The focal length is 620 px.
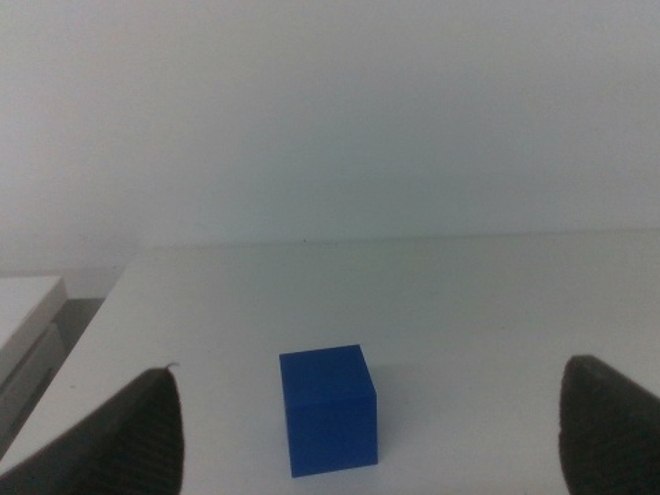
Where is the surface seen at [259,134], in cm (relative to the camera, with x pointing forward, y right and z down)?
(58.6, -6.6, -10.6)

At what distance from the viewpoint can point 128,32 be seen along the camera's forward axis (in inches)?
21.48

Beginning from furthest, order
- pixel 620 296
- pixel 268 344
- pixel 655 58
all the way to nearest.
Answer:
1. pixel 655 58
2. pixel 620 296
3. pixel 268 344

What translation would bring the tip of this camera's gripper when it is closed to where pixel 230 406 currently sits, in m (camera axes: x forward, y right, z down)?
(0.292, -0.073, 0.073)

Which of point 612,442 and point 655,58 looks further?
point 655,58

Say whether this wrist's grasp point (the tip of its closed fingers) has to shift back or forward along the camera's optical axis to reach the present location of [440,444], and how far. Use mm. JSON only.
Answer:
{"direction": "forward", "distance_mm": 251}

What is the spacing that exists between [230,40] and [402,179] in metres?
0.20

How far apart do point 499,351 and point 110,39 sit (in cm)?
41.6

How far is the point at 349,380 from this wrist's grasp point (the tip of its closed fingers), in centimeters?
22.6

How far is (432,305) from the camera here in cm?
51.4

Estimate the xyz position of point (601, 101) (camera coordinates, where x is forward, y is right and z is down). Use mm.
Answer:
(573, 252, -136)

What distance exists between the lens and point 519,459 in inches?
14.03

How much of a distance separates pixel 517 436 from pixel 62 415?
11.32 inches

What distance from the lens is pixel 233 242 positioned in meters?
0.64

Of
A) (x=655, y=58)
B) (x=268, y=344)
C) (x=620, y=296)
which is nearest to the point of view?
(x=268, y=344)

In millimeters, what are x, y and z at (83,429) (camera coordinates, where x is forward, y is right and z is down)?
(94, -37, 27)

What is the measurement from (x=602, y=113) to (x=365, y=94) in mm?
224

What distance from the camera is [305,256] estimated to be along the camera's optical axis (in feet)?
2.00

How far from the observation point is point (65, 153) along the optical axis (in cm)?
59.5

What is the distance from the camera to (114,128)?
58.4cm

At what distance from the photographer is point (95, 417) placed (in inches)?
3.86

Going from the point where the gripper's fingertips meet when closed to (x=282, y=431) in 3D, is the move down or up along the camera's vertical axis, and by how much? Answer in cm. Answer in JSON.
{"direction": "down", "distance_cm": 8.3}

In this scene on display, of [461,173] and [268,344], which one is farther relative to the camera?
[461,173]

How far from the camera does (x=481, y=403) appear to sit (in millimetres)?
401

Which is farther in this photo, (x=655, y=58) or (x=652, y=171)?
(x=652, y=171)

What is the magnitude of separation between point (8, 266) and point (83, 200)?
0.374ft

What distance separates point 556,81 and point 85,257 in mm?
490
